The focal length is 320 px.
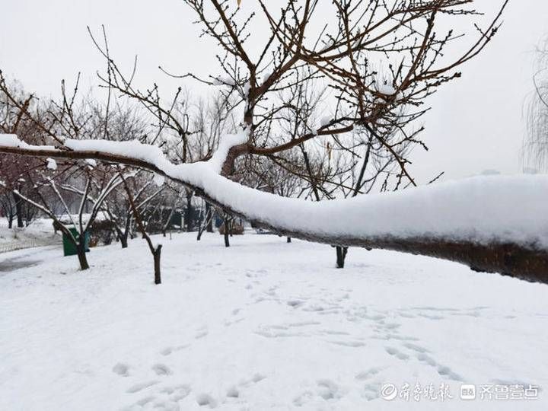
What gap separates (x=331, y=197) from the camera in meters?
2.74

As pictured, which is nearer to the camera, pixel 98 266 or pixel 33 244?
pixel 98 266

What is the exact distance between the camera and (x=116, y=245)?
14938mm

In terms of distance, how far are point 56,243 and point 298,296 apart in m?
19.2

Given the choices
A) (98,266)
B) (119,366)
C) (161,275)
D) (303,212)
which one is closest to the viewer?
(303,212)

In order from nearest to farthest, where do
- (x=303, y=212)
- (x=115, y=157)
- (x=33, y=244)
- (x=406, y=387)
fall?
(x=303, y=212) → (x=115, y=157) → (x=406, y=387) → (x=33, y=244)

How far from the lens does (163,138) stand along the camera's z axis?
19.4 metres

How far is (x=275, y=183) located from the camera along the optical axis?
15.7 metres

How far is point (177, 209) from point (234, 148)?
2699 centimetres

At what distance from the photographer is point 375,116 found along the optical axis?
2.00 metres

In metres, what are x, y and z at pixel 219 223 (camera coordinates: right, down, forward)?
(-5.00, 1.64, 29.03)

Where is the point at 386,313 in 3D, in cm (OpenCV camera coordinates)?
(153, 147, 430)

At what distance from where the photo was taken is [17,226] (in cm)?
2455

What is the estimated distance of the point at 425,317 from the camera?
4.09 m

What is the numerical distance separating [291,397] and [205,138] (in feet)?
68.1

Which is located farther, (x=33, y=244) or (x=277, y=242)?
(x=33, y=244)

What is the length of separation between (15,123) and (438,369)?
12.0 feet

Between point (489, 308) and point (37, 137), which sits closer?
point (489, 308)

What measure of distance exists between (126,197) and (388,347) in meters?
14.4

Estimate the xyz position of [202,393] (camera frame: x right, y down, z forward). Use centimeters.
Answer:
(-58, 155, 259)

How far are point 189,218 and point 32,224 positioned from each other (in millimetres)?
13418

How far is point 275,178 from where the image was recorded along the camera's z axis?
15484 mm

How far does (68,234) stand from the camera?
316 inches
